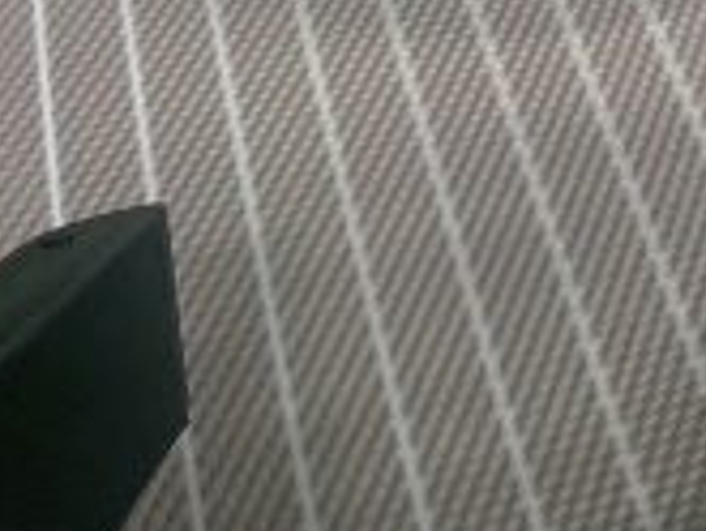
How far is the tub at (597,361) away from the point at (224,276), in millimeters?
not in the image
From where this photo was taken, how far away is the point at (177,396), in millimeters?
95 mm
Work out how far the striped placemat at (515,344) is from the camera's viewpoint. Report lengths in millimeters.
118 mm
